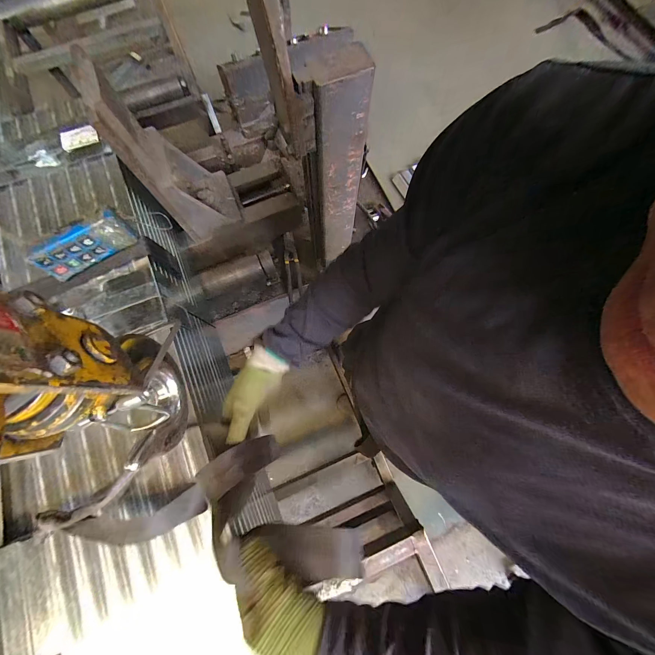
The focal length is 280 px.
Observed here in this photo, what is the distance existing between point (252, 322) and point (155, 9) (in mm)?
1393

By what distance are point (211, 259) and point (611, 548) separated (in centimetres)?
105.8

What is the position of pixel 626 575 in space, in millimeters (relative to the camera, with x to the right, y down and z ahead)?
(168, 139, 157)

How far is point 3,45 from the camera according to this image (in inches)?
40.72

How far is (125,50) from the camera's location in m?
1.56

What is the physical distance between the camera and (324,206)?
0.69 metres

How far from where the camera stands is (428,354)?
24.4 cm

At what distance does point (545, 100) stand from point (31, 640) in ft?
5.54

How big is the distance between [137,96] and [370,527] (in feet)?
6.06

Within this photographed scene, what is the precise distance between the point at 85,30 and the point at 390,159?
2065 mm

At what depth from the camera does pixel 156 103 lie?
99.4 cm

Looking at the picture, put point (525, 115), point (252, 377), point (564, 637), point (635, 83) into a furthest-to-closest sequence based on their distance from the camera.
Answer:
point (252, 377), point (564, 637), point (525, 115), point (635, 83)

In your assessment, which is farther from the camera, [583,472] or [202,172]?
[202,172]

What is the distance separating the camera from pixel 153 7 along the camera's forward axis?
46.09 inches

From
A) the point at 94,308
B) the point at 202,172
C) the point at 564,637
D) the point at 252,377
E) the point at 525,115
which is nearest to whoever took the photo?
the point at 525,115

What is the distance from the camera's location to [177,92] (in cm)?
101.1

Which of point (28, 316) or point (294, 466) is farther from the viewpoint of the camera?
point (294, 466)

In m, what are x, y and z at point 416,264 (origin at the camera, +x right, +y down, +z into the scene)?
(0.082, -0.057, 0.256)

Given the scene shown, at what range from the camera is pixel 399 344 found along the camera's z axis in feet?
0.96

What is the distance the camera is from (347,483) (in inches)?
54.12

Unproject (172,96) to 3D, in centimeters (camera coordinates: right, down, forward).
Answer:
(-55.9, -83.1, 100.8)

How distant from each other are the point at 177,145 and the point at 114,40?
1100 millimetres

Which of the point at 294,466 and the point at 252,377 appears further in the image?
the point at 294,466
